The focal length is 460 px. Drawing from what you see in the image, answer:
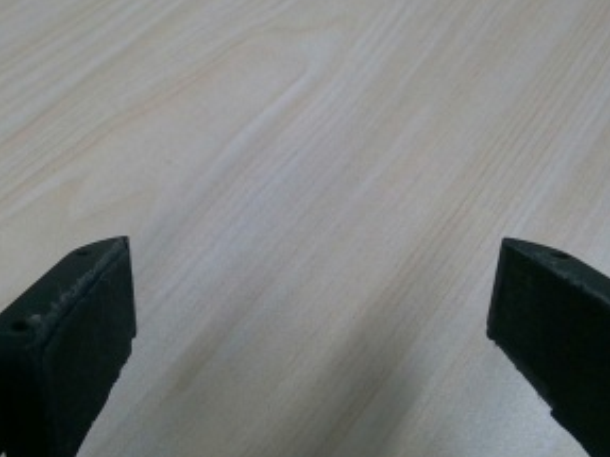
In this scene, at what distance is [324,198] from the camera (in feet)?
0.480

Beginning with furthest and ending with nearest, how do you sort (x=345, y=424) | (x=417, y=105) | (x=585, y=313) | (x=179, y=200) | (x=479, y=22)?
(x=479, y=22) > (x=417, y=105) > (x=179, y=200) > (x=345, y=424) > (x=585, y=313)

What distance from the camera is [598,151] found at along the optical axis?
16.1 centimetres

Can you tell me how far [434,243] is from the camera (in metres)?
0.142

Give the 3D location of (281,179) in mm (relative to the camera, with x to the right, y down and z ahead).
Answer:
(-8, -16, 148)

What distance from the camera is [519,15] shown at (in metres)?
0.189

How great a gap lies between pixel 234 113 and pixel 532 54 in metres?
0.114

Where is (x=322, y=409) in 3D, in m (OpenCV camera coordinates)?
(0.004, 0.047, 0.120)

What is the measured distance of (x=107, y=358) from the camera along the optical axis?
78mm

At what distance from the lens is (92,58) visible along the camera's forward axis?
0.166 m

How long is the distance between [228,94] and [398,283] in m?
0.087

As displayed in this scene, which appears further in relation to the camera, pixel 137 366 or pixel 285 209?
pixel 285 209

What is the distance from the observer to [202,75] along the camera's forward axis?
0.543ft

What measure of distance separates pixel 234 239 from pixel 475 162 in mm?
83

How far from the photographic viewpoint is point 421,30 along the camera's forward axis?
0.182 metres

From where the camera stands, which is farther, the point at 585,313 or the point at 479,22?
the point at 479,22

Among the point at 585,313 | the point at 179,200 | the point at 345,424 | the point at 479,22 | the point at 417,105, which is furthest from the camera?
the point at 479,22

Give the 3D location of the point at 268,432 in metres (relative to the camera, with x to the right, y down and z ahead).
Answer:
(-0.009, 0.052, 0.116)

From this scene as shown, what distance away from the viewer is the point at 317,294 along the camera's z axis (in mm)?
133

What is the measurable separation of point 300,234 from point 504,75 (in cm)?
10.0

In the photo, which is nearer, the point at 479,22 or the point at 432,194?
the point at 432,194

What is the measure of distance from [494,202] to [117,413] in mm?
126
